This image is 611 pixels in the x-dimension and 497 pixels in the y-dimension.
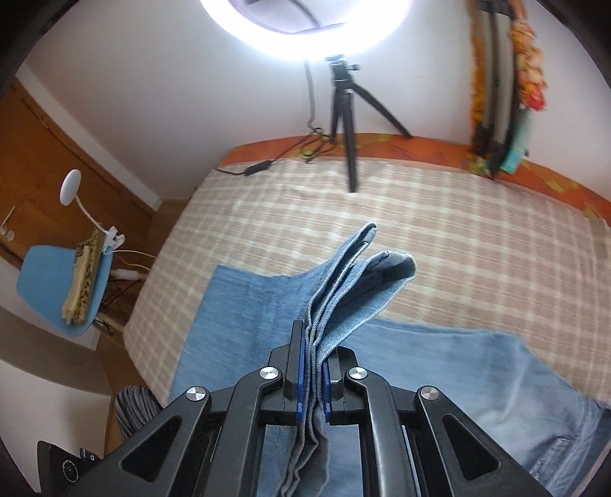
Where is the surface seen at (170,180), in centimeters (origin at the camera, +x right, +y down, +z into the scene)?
(-75.5, -44.0, 105.2)

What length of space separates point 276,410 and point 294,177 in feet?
1.21

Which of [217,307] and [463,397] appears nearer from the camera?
[463,397]

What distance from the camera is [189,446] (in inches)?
1.58

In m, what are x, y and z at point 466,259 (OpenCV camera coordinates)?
(0.172, -0.003, 0.216)

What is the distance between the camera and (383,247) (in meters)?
0.26

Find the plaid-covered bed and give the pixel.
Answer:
(438,213)

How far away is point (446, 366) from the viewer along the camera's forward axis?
6.66 inches

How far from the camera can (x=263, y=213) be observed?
0.37m

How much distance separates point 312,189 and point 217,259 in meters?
0.19

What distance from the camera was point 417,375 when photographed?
0.18 m

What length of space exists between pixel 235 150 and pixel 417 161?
0.45 m

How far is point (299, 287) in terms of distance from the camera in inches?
11.13

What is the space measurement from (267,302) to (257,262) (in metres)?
0.07

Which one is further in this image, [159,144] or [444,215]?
[159,144]

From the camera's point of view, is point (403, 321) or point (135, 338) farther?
point (135, 338)

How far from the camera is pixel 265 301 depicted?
0.30m

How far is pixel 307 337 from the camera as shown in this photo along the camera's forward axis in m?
0.10
